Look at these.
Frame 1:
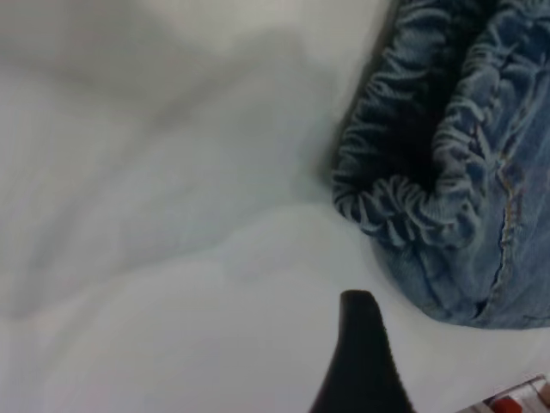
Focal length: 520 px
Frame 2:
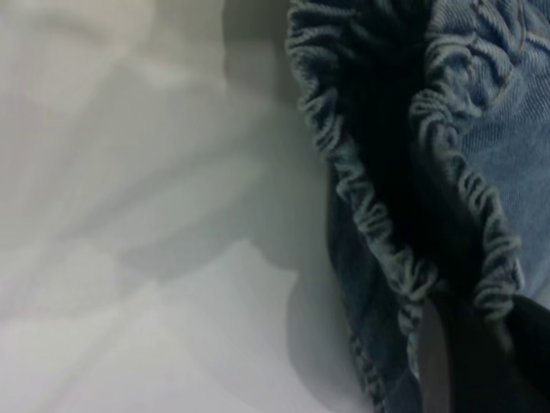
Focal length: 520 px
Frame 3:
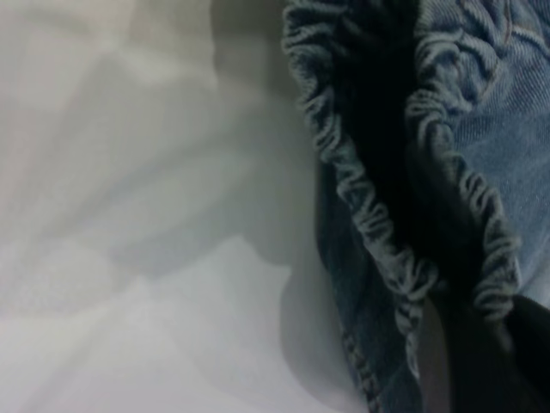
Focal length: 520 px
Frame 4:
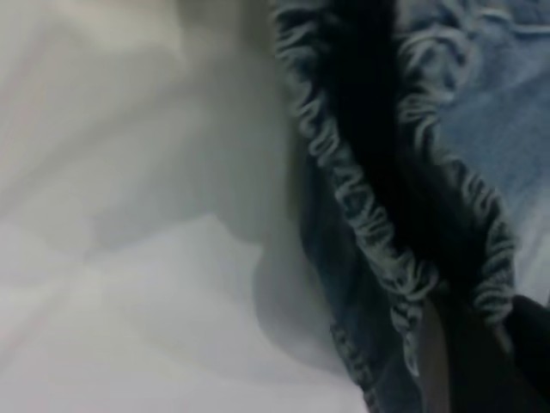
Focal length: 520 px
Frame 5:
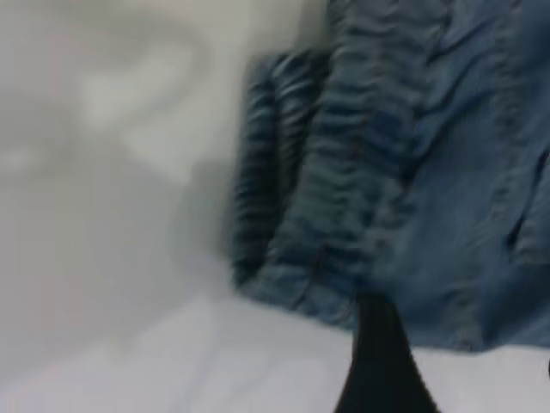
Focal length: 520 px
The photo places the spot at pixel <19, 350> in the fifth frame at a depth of 185 millimetres.
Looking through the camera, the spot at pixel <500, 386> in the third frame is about 88 millimetres away.
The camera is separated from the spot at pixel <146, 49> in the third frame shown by 131 millimetres.
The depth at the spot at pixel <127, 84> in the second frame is 132 millimetres.
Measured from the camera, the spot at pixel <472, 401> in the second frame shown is 83 millimetres away.
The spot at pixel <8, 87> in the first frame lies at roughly 104 millimetres from the camera.
